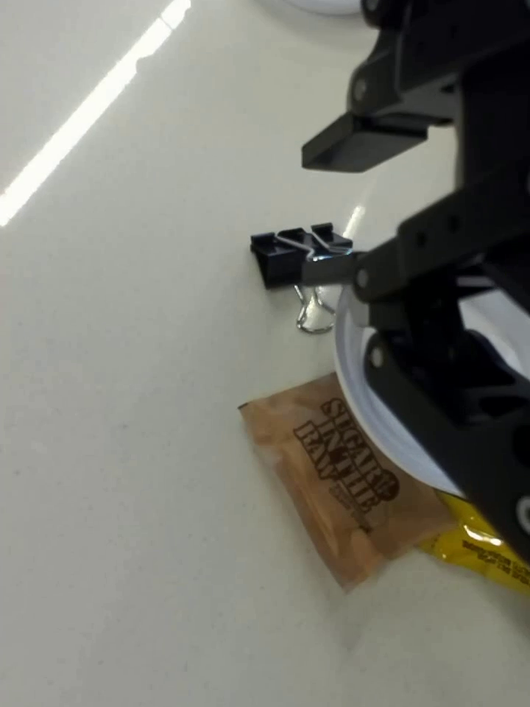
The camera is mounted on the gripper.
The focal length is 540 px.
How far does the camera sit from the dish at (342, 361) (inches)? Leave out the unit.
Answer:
6.9
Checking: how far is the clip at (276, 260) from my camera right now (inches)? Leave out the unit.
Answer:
7.5
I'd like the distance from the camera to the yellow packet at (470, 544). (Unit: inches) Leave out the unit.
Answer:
6.7
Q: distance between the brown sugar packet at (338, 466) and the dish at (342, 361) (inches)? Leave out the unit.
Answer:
1.3
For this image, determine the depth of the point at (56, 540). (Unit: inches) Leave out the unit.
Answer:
6.2
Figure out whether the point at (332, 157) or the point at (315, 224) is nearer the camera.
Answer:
point at (332, 157)
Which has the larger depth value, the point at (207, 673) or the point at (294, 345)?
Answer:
point at (294, 345)
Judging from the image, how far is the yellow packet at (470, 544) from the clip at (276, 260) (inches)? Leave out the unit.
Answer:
4.4
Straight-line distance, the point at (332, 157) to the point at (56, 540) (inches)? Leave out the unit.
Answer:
5.3
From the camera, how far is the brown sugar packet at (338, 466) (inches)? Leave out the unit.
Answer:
6.7
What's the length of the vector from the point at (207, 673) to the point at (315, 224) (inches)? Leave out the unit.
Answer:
5.9
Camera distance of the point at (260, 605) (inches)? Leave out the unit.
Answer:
6.4
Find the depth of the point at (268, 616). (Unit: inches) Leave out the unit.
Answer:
6.3
